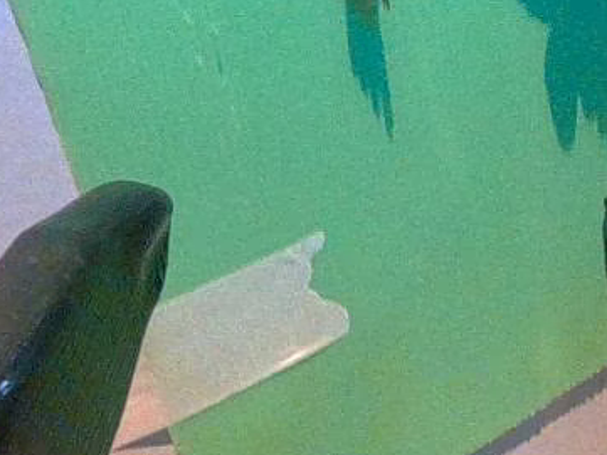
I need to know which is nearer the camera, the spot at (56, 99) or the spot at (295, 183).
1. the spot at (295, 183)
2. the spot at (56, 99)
2
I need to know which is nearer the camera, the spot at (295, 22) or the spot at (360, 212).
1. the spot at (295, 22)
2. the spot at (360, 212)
1
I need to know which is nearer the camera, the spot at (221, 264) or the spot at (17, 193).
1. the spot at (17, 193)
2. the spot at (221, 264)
1
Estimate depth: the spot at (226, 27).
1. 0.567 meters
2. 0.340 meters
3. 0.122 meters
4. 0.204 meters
4
